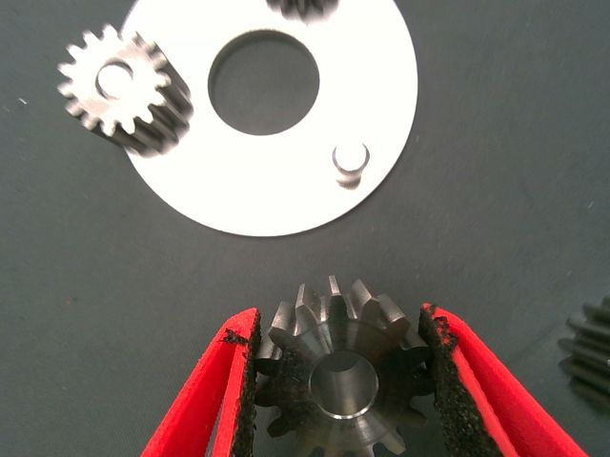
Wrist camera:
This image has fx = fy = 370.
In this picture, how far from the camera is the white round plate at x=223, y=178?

16.4 cm.

